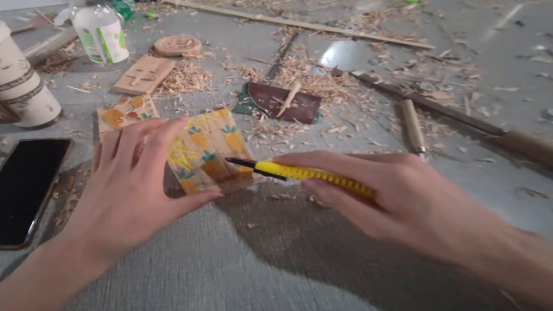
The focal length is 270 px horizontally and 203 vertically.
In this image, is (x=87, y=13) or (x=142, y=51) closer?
(x=87, y=13)

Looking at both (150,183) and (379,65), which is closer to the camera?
(150,183)

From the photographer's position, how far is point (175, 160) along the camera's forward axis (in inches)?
10.20

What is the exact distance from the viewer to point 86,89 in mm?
351

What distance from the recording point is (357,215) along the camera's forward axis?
223 millimetres

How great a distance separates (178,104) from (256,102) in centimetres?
11.5

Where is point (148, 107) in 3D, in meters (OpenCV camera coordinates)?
(-0.173, -0.085, 0.333)

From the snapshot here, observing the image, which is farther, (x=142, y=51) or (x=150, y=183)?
(x=142, y=51)

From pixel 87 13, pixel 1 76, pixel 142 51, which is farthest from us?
pixel 142 51

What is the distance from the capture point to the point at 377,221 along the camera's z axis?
0.218m

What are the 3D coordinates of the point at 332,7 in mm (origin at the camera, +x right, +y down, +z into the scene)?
(127, -444, 620)

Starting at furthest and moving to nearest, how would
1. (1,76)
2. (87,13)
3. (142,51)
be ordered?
(142,51), (87,13), (1,76)

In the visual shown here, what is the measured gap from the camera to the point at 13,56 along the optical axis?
205 mm

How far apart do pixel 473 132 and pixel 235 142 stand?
305 millimetres

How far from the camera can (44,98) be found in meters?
0.269

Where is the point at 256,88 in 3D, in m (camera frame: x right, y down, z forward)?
(-0.029, -0.131, 0.394)

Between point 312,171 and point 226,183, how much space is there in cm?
8.9

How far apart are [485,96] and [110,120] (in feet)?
1.725

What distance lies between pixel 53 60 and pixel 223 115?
0.402 m

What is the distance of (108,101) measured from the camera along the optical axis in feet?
1.127

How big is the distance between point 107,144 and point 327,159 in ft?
0.611

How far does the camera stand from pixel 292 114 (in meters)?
0.379

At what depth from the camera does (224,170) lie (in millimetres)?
280
